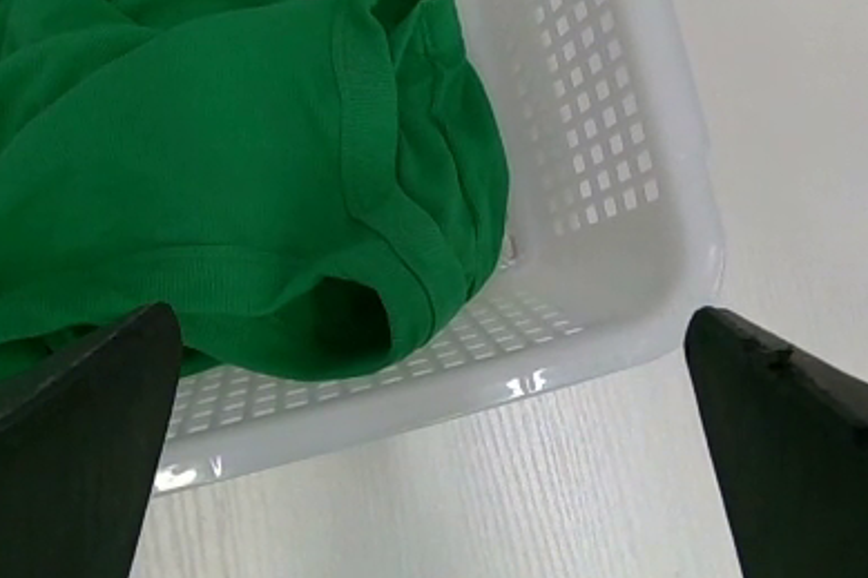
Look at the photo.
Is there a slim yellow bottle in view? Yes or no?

no

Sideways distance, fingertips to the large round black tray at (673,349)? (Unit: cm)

no large round black tray in view

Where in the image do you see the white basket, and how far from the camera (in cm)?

(672,117), 29.1 centimeters

